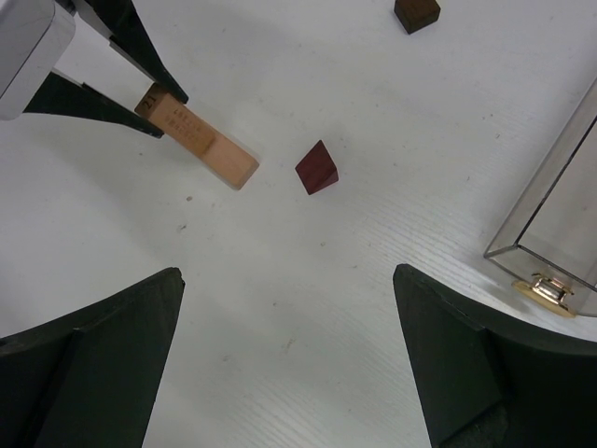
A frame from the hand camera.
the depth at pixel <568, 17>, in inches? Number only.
12.2
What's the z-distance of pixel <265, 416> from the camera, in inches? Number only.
11.4
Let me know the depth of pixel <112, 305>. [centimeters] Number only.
10.1
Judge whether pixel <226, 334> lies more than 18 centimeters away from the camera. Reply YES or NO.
YES
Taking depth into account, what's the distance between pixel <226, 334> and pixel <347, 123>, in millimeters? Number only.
209
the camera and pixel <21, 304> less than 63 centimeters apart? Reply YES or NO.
YES
